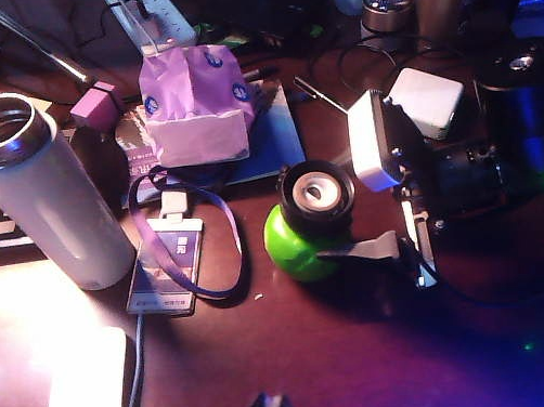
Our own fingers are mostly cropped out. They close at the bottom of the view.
fingers to the green apple located at x=294, y=250 forward along the gripper's pointing direction ... 0.290 m
